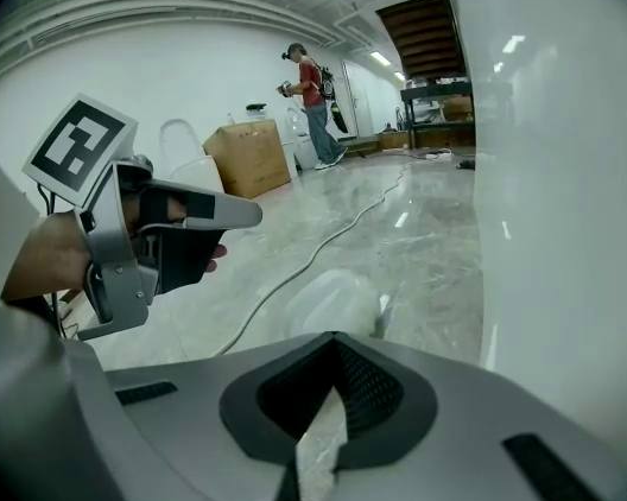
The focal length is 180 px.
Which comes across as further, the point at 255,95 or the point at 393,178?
the point at 255,95

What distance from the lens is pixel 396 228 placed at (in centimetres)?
44.3

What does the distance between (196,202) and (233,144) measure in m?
1.507

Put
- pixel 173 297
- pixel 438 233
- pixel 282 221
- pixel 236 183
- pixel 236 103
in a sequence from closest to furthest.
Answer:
pixel 438 233 < pixel 173 297 < pixel 282 221 < pixel 236 183 < pixel 236 103

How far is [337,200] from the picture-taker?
0.794 meters

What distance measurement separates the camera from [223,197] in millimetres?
136

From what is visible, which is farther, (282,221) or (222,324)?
(282,221)

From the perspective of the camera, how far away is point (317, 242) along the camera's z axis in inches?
19.27

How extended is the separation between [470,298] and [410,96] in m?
2.713

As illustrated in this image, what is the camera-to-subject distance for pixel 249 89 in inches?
73.84

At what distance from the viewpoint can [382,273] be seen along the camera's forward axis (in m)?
0.319

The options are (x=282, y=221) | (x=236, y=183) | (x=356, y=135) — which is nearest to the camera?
(x=282, y=221)

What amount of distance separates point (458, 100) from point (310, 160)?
2.455 m

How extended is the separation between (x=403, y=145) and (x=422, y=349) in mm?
3250

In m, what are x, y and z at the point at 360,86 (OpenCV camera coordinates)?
(1.150, -4.441, 3.683)

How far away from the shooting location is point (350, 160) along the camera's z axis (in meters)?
2.242

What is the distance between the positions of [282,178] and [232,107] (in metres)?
1.313

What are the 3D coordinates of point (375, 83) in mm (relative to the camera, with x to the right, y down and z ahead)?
(1835, -5307, 4198)

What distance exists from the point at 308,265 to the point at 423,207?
0.419m

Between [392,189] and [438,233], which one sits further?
[392,189]

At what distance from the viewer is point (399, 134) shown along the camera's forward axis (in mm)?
2434

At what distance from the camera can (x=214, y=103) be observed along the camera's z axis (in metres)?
1.639

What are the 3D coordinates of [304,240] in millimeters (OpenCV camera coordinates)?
(-26, -30, 528)
